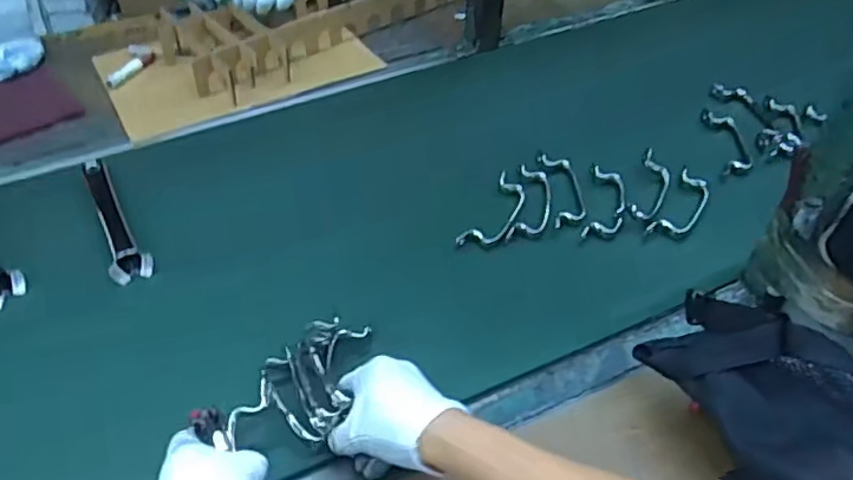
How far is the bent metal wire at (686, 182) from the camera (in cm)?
73.8
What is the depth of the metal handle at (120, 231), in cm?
73.7
